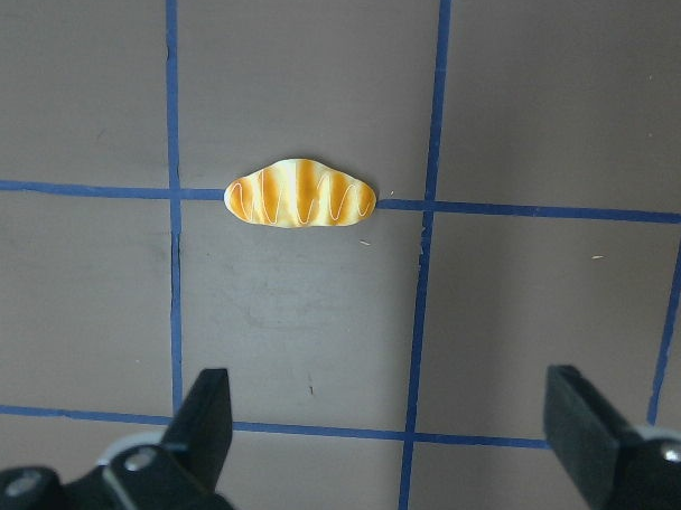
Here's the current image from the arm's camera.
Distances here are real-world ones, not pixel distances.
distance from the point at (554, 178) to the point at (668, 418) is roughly 10.8 in
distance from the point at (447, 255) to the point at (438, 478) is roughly 9.5 in
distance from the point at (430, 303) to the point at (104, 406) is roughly 14.0 in
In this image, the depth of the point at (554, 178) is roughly 18.7 in.
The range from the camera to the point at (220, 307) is 20.5 in.
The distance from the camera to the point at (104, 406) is 21.8 in.
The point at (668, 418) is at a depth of 20.5 in.
